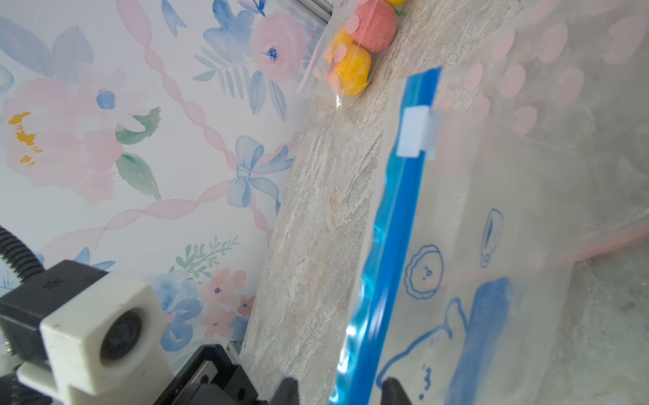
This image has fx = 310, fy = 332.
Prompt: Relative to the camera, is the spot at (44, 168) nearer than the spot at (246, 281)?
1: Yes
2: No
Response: 1: Yes

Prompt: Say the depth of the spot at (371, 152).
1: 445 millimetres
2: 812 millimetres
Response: 1: 445 millimetres

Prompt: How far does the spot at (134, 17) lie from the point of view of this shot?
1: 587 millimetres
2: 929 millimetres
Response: 1: 587 millimetres

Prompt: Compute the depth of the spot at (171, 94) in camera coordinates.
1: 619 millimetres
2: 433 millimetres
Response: 1: 619 millimetres

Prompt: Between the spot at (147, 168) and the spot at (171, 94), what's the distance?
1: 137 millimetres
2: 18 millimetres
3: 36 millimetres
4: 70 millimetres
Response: 1: 137 millimetres

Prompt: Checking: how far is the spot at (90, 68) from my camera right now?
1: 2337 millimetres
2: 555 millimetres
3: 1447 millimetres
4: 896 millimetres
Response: 2: 555 millimetres

